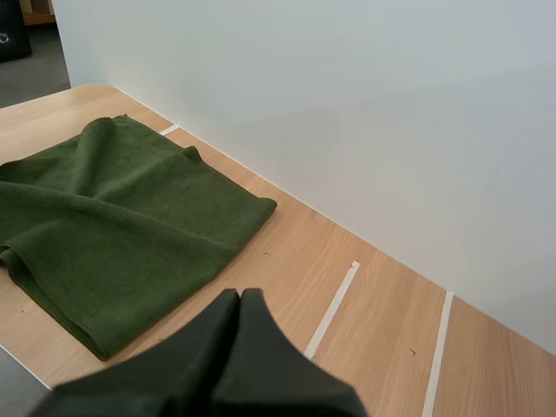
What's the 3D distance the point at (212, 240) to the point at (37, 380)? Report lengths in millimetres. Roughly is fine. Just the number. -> 260
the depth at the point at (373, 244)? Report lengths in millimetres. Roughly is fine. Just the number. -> 608
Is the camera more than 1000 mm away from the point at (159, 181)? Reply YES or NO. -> NO
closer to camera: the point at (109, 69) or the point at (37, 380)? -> point at (37, 380)
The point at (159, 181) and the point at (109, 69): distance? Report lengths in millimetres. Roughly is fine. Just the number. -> 328
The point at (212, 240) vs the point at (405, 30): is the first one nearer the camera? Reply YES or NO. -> NO
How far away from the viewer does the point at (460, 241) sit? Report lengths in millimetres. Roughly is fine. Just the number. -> 521
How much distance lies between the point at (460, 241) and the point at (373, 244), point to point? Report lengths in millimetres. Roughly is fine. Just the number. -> 141
